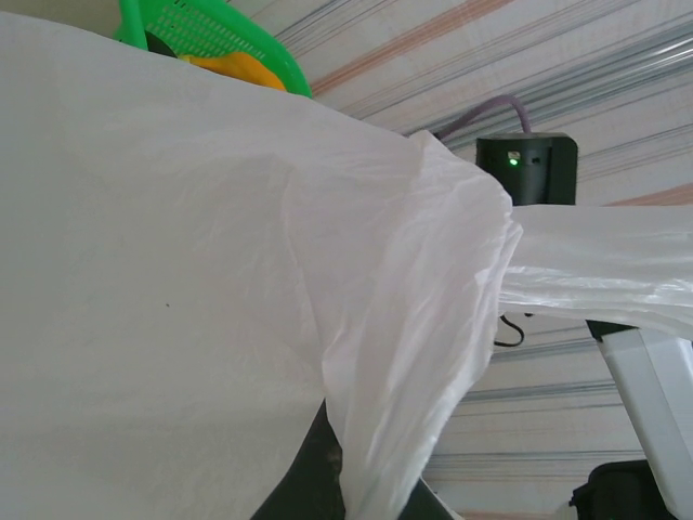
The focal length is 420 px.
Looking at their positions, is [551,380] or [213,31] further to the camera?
[551,380]

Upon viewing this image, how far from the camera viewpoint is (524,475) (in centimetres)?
77.5

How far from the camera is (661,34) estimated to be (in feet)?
2.29

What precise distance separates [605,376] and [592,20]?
1.946 ft

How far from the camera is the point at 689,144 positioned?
71.7cm

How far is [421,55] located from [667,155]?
1.528ft

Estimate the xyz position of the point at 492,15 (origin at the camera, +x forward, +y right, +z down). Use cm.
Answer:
(63.0, 22.6, -36.4)

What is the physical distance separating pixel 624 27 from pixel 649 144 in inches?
8.06

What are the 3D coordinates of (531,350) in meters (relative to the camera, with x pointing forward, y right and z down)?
(0.798, 0.359, 0.177)

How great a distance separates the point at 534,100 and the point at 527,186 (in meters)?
0.65

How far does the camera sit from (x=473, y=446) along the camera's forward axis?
32.43 inches

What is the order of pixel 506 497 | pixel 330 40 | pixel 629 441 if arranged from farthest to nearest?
pixel 506 497, pixel 629 441, pixel 330 40

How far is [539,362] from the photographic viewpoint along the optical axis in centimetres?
78.8

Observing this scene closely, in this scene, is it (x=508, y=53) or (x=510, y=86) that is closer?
(x=508, y=53)

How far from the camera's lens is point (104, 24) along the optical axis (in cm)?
40.7

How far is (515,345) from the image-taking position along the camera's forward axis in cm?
80.4

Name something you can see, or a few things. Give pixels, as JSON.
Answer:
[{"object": "film", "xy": [195, 283]}]

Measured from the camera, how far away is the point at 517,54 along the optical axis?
722mm
